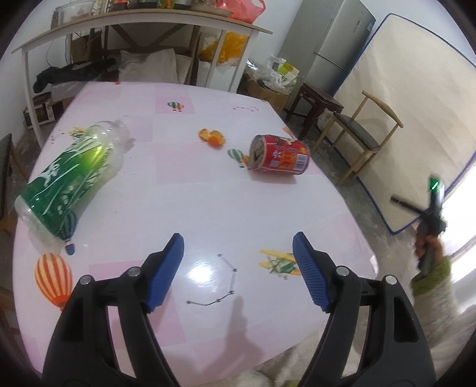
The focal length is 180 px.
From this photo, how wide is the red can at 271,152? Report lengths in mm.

Roughly 56 mm.

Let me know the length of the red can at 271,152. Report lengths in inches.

Estimated 4.1 in.

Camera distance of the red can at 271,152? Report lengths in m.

Approximately 0.271 m.

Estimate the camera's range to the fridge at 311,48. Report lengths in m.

1.282 m, roughly.

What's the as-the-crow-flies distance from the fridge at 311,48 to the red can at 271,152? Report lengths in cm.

Just about 178.2 cm.

